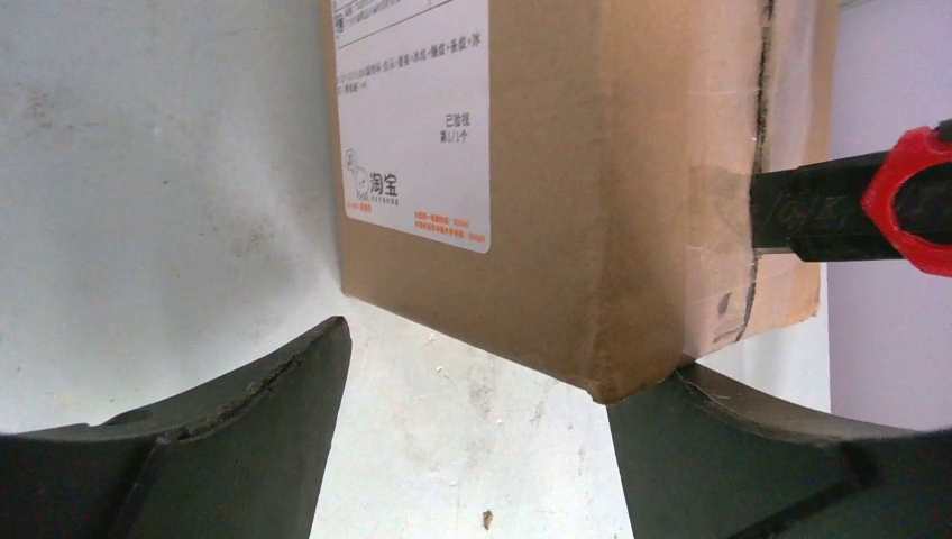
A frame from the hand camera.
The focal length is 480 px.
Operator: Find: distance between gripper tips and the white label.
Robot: My estimate: 8.1 cm.
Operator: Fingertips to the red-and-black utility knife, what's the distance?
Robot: It measures 9.9 cm.
